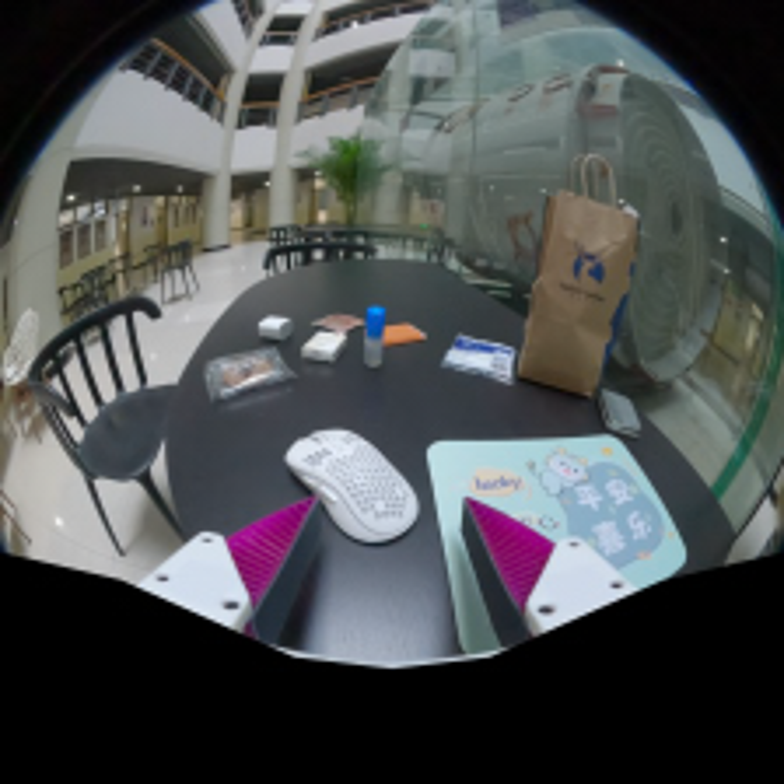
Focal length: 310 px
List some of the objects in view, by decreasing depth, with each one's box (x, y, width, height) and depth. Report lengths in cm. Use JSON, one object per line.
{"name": "black chair", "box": [133, 245, 31, 39], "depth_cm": 434.0}
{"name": "green potted plant", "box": [304, 133, 81, 91], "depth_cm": 348.5}
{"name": "clear plastic packet", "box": [312, 315, 52, 17], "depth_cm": 55.7}
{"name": "orange packet", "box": [382, 322, 45, 24], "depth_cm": 52.6}
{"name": "small white box", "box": [259, 315, 35, 25], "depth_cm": 47.0}
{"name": "blue and white packet", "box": [441, 336, 73, 49], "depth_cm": 47.0}
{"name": "small white box", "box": [301, 332, 45, 28], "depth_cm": 44.2}
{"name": "blue capped bottle", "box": [364, 304, 21, 64], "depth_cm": 39.3}
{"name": "clear plastic packet", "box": [206, 346, 92, 53], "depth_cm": 35.6}
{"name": "brown paper bag", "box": [518, 154, 119, 242], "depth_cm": 30.0}
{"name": "light green mouse pad", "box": [427, 434, 259, 220], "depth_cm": 25.0}
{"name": "white computer mouse", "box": [284, 430, 136, 112], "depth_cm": 21.5}

